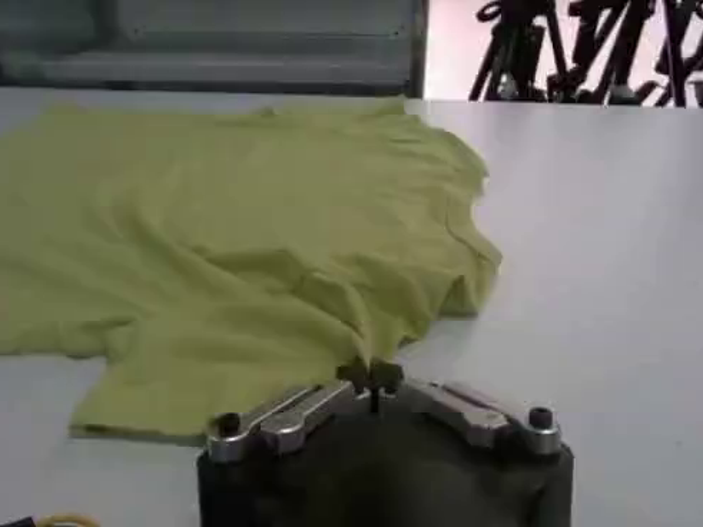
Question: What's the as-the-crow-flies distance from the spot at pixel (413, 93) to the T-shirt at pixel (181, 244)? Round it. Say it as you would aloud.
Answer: seventy-seven centimetres

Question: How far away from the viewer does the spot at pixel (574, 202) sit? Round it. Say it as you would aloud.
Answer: thirty-eight centimetres

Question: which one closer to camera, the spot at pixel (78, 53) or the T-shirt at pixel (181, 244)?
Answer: the T-shirt at pixel (181, 244)

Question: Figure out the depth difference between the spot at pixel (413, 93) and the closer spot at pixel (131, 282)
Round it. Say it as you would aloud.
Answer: sixty-eight centimetres

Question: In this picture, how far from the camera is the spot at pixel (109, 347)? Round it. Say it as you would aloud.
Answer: twenty-five centimetres

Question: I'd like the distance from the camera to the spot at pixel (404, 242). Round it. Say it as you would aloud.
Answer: thirty-two centimetres

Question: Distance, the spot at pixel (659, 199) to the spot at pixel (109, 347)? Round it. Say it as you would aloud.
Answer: forty-one centimetres

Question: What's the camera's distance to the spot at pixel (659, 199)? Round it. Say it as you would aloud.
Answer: thirty-eight centimetres

